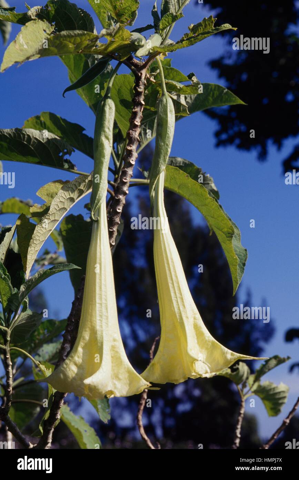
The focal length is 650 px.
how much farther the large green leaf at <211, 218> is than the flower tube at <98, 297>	12.0 centimetres
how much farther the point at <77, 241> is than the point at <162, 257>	19.2 centimetres
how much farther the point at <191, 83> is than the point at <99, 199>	9.2 centimetres
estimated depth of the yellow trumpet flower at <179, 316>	55.7 centimetres
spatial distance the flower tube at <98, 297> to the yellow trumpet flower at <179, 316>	7.2 centimetres
